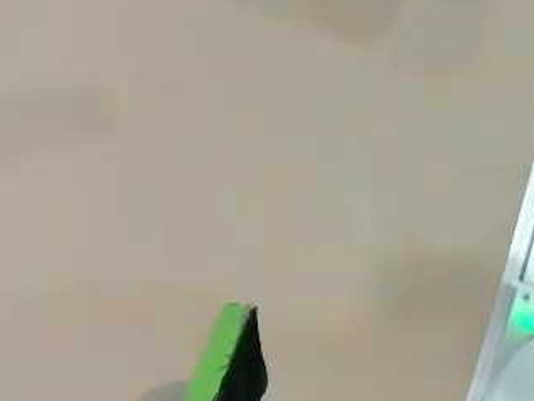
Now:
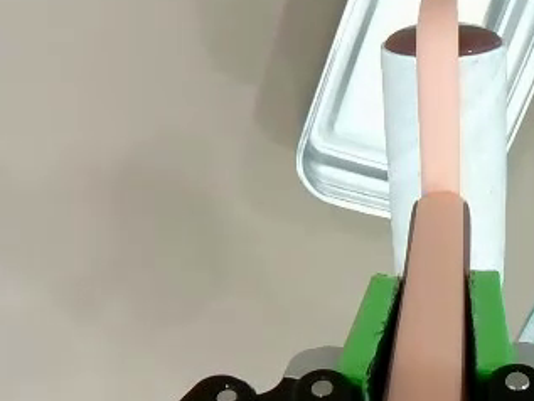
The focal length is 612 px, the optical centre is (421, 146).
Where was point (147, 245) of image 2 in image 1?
[78, 46]
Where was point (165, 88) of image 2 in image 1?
out of view
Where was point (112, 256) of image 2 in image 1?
[29, 66]
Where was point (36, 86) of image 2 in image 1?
out of view
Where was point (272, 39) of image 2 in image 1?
out of view
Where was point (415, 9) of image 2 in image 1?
out of view
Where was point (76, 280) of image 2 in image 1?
out of view
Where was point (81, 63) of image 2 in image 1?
out of view
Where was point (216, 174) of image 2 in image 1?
out of view
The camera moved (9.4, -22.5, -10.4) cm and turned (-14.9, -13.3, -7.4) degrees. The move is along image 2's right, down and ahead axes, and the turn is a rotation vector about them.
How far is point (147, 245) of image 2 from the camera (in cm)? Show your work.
In image 1: (78, 46)
Lens distortion: too large to triangulate
Depth by eye: about 40.9 cm
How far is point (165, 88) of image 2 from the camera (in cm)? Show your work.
In image 1: out of view, so can't triangulate
Depth by eye: about 37.4 cm
